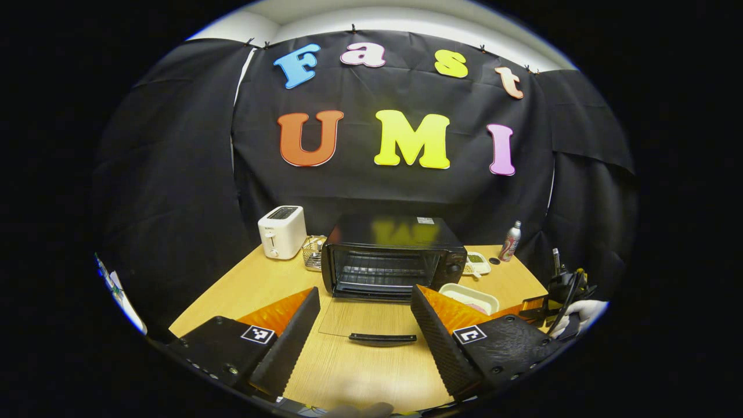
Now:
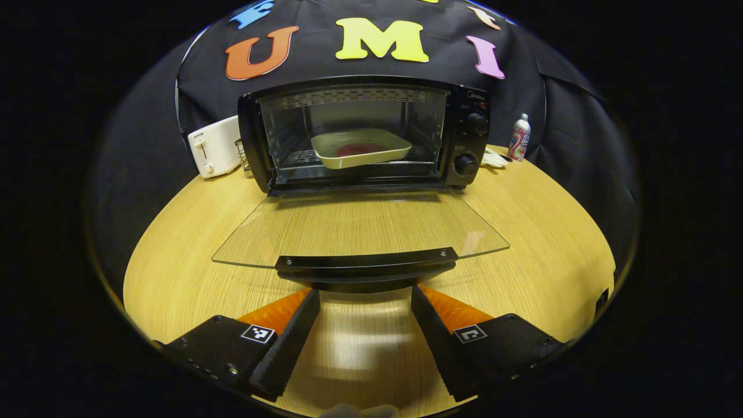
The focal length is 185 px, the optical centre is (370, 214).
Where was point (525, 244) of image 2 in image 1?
hidden
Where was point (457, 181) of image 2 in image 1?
hidden
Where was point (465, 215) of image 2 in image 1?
hidden
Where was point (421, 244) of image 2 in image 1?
[408, 331]
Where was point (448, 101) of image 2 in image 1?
[440, 259]
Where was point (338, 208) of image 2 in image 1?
[370, 307]
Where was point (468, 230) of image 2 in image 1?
hidden
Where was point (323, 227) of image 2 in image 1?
[362, 317]
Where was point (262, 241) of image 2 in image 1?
[328, 320]
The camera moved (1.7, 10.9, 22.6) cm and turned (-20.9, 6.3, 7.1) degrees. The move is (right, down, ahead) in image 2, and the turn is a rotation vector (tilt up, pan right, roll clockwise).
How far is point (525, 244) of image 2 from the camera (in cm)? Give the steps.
Same point in image 1: hidden, so can't triangulate
Estimated depth ≈ 17.7 cm
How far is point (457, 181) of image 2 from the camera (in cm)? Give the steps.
Same point in image 1: hidden, so can't triangulate
Estimated depth ≈ 24.7 cm
